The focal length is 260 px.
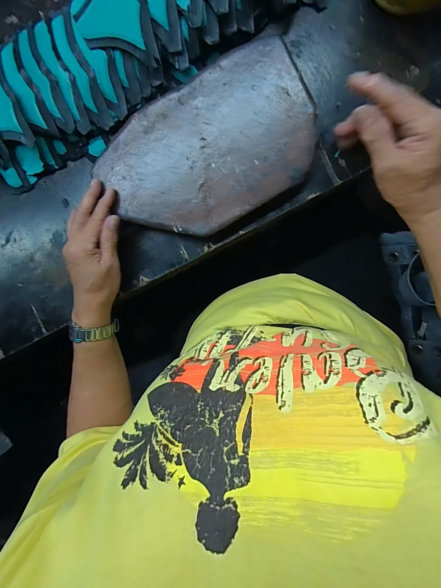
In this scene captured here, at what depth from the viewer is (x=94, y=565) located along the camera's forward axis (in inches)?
5.96

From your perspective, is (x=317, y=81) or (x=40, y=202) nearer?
(x=317, y=81)

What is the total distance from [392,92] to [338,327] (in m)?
0.237

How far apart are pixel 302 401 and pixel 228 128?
0.292m

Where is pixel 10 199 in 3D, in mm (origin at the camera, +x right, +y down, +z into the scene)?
(-302, -135, 336)

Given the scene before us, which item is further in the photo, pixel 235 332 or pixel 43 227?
pixel 43 227

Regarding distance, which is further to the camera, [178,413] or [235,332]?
[235,332]

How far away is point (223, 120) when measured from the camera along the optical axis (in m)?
0.291

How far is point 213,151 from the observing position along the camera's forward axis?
0.296m

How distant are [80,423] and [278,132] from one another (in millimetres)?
432

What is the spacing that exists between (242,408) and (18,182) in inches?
15.87

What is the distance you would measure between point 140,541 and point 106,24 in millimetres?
465

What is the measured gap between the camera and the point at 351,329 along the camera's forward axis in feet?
1.085

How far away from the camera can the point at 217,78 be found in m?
0.282

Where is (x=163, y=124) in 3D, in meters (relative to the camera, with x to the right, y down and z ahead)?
(-0.071, -0.207, 0.294)

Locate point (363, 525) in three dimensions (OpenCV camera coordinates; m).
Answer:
(0.069, 0.112, 0.144)

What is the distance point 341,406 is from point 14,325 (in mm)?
441

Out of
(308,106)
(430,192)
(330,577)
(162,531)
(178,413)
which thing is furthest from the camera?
(308,106)

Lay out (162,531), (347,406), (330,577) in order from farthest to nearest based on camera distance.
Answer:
1. (347,406)
2. (162,531)
3. (330,577)

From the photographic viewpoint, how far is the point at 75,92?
282 mm

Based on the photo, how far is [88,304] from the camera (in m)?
0.304

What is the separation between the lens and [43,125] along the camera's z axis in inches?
11.46

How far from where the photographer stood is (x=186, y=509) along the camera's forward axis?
0.527 feet
